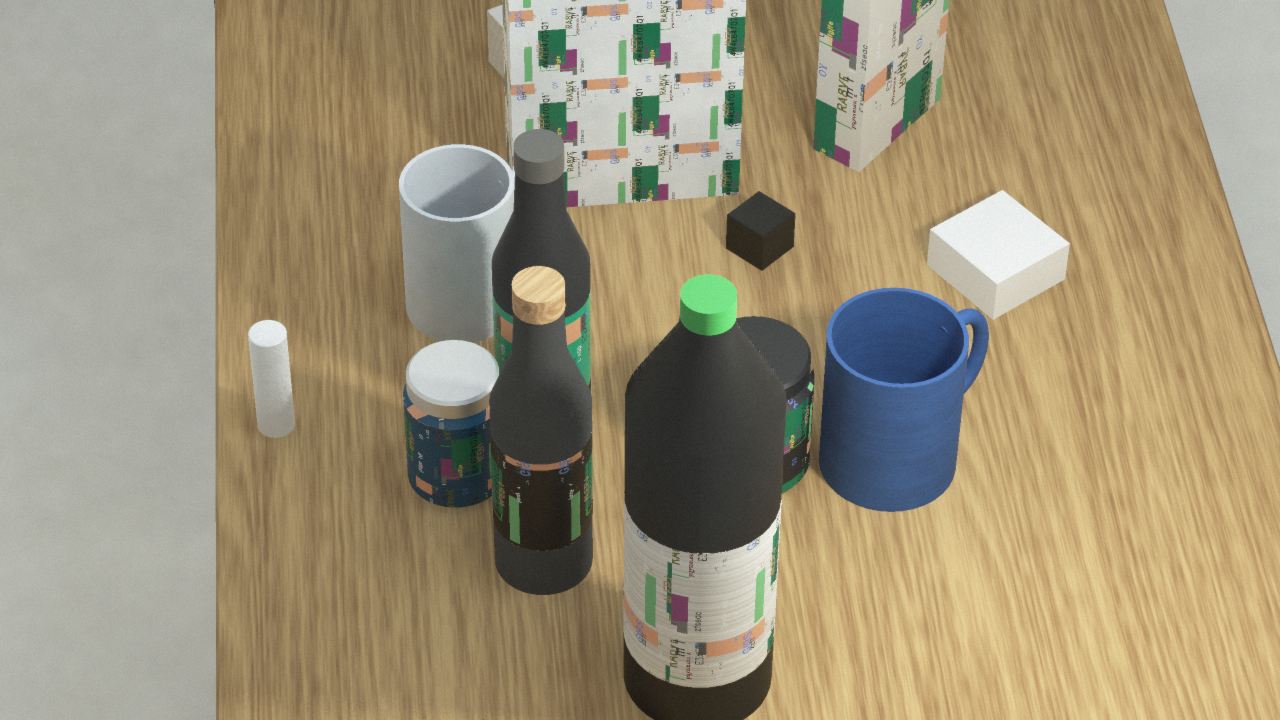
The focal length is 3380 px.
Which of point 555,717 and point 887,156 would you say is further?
point 887,156

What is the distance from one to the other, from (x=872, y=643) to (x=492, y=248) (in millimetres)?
359

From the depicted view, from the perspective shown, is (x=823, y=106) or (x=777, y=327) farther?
(x=823, y=106)

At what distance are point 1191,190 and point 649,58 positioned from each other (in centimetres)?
39.2

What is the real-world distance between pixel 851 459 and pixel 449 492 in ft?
0.81

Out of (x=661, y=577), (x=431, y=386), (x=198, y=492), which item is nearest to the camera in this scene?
(x=661, y=577)

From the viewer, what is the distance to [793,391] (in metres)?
2.04

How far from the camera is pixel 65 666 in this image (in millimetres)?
2994

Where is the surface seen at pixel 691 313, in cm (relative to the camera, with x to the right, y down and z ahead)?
(2.7, -2.4, 177.9)

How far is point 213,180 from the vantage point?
3.45m

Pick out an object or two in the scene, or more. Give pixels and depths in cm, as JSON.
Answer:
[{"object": "box", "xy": [997, 254], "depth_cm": 221.4}, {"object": "cylinder", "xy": [271, 378], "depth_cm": 210.0}]

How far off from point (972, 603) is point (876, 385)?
0.15 metres

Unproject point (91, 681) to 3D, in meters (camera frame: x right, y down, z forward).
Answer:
(-0.483, 0.283, 2.983)

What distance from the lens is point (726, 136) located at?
2.26 m

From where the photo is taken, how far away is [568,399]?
76.64 inches

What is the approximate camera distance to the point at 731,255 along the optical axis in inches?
89.02

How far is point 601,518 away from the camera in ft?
6.86

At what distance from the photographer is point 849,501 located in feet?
6.90
